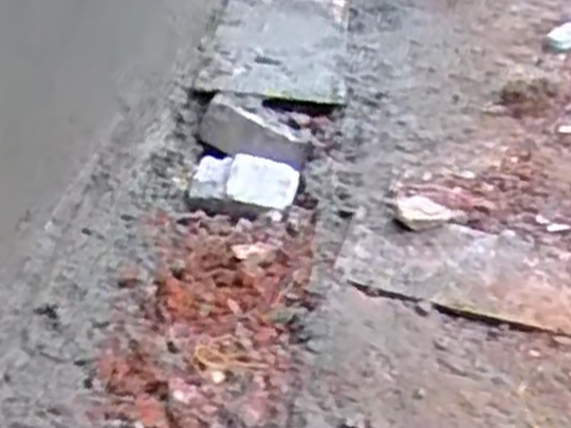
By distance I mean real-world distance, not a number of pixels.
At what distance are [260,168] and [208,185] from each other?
0.08 meters

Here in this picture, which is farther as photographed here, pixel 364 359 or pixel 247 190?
pixel 247 190

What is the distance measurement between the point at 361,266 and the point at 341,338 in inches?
6.20

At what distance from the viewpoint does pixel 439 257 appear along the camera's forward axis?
1.02 metres

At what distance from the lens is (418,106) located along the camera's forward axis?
146.6 centimetres

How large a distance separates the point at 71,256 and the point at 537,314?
536 millimetres

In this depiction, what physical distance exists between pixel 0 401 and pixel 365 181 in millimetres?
686

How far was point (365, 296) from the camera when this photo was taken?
959mm

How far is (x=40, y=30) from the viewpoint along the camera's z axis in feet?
2.57

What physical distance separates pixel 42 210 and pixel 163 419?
24.0cm

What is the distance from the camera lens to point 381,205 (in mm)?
1143

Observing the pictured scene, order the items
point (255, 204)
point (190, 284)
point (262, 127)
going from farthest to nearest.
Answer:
point (262, 127)
point (255, 204)
point (190, 284)

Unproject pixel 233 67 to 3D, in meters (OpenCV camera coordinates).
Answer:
(-0.098, -0.274, 1.508)

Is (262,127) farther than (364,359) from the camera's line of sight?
Yes

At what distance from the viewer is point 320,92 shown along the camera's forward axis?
56.81 inches

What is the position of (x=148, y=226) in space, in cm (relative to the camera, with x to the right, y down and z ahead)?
(-18.4, 1.7, 109.2)

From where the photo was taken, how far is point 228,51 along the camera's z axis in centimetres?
154.3

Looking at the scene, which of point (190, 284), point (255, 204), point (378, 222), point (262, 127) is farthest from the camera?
point (262, 127)

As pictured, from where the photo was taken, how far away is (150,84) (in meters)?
1.27

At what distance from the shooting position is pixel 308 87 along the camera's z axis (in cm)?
146.7

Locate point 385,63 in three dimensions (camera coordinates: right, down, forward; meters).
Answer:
(0.196, -0.294, 1.585)

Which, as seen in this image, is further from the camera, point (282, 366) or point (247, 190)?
point (247, 190)

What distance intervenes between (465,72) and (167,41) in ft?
1.87
